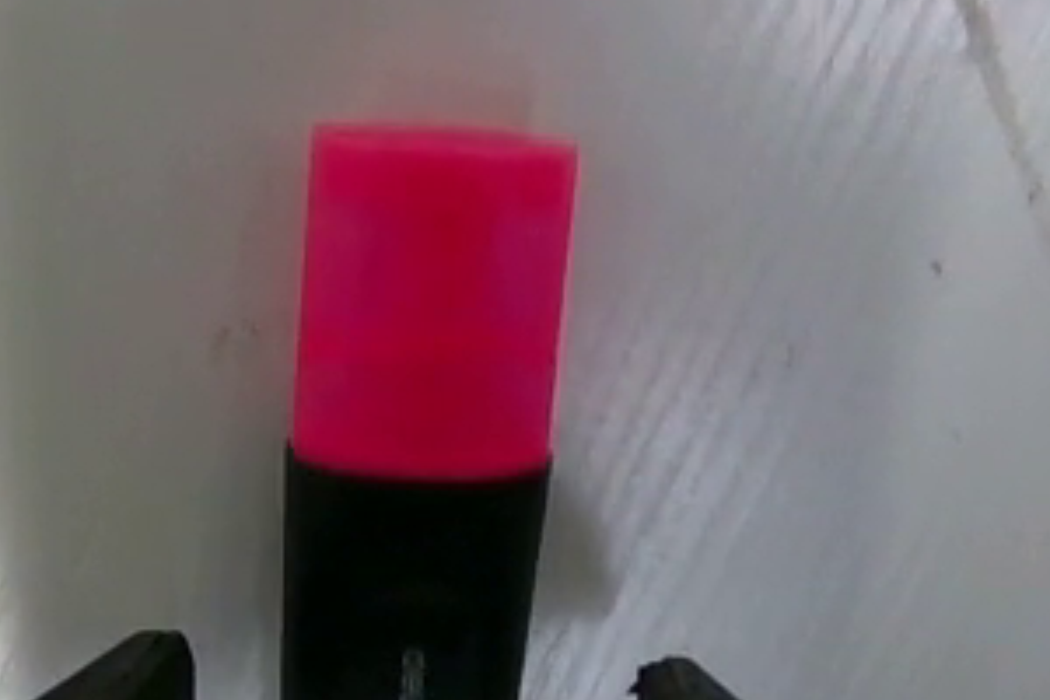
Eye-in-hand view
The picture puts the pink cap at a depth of 0.129 m.
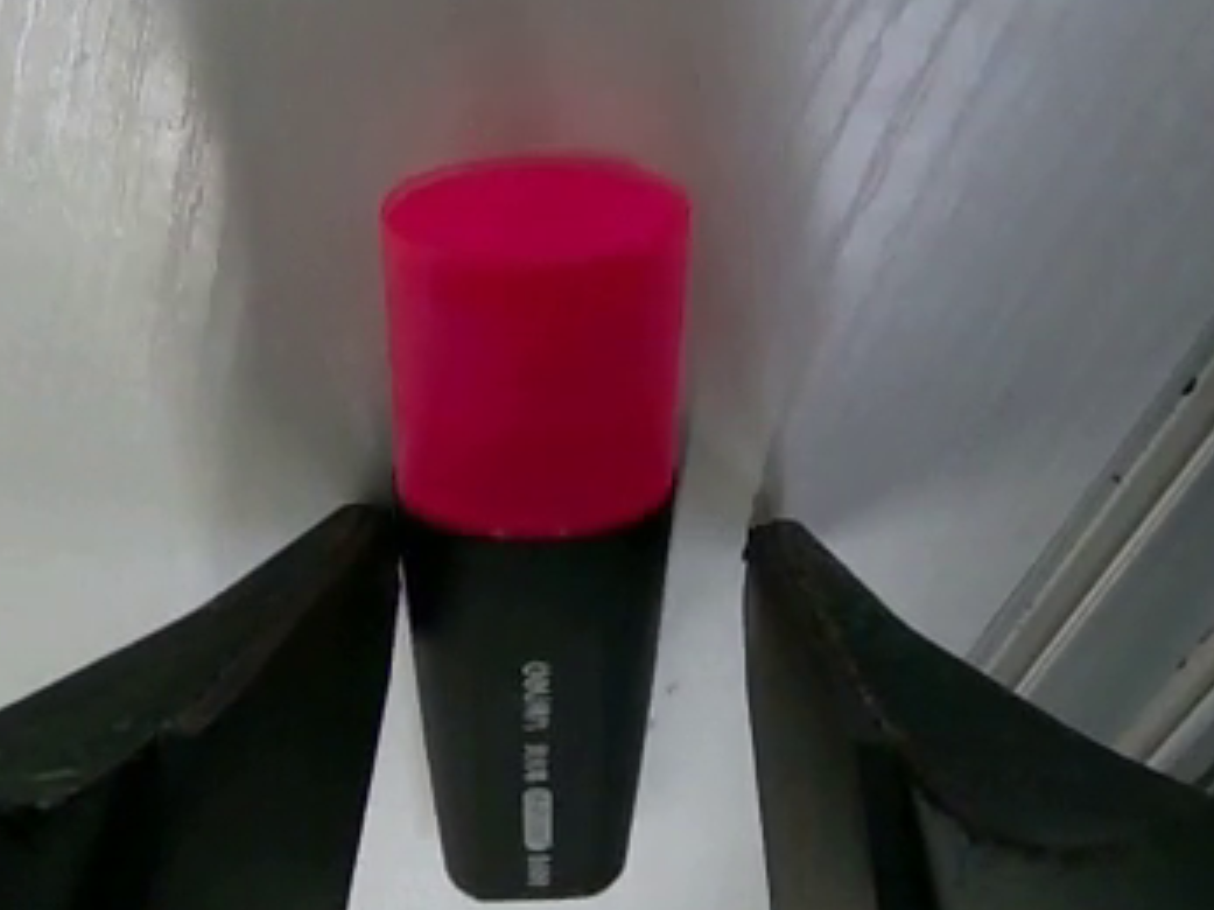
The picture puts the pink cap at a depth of 0.110 m.
